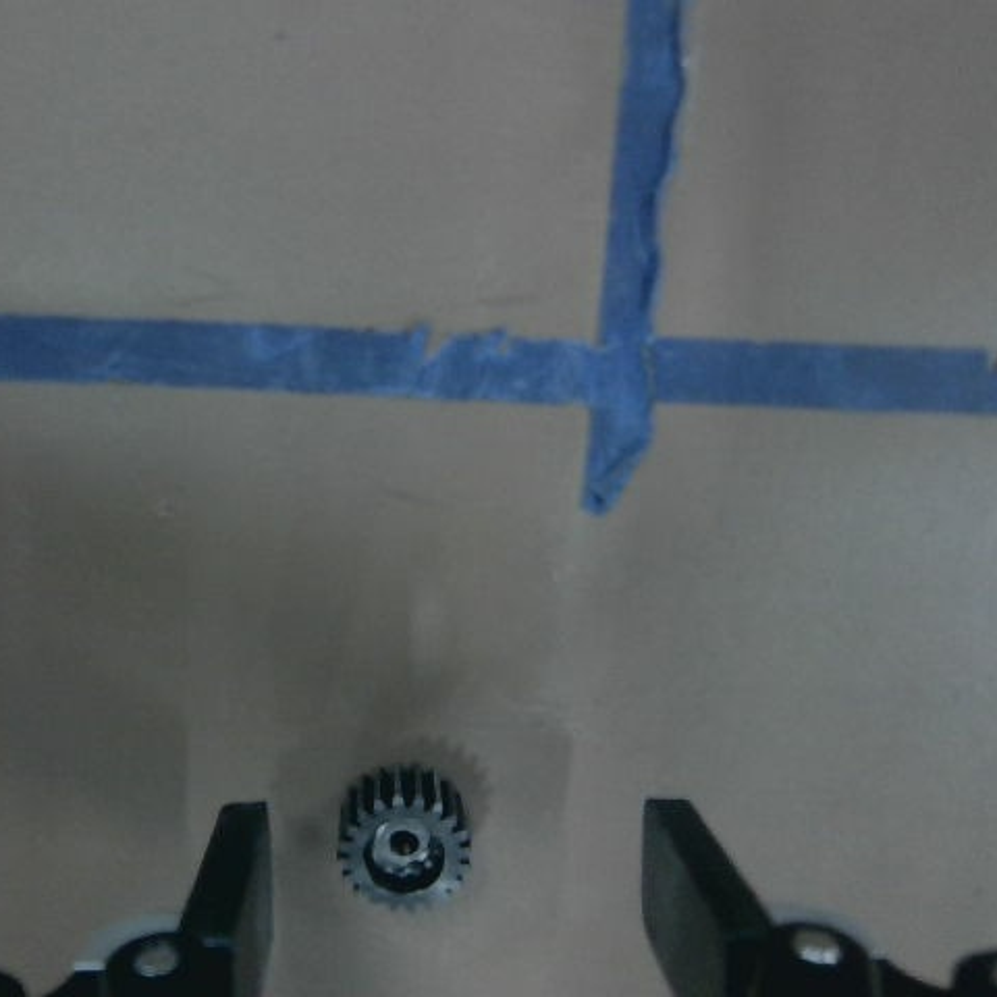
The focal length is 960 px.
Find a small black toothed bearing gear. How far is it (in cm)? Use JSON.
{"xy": [403, 840], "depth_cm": 16.1}
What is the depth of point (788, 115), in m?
0.138
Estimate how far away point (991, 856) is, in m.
0.167
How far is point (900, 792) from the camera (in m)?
0.164
